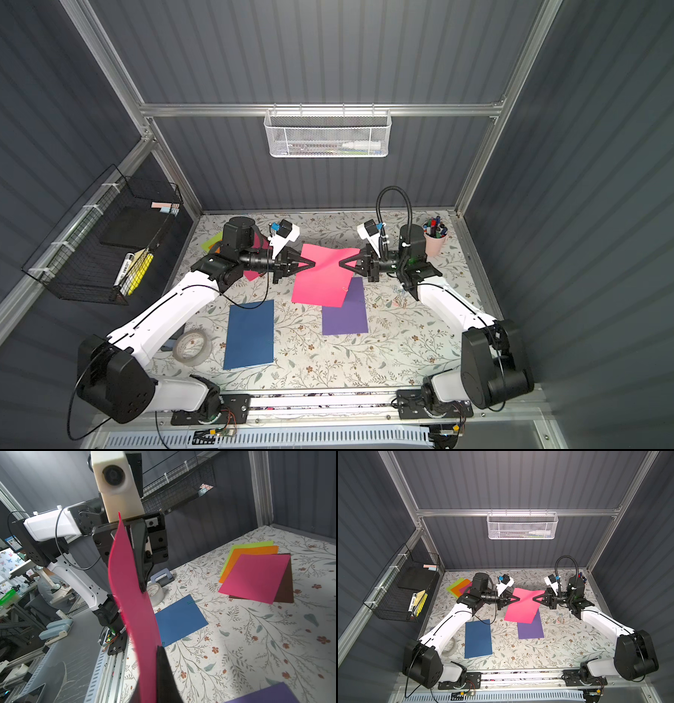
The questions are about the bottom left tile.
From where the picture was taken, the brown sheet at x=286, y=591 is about 37 cm away.
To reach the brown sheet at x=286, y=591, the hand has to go right.
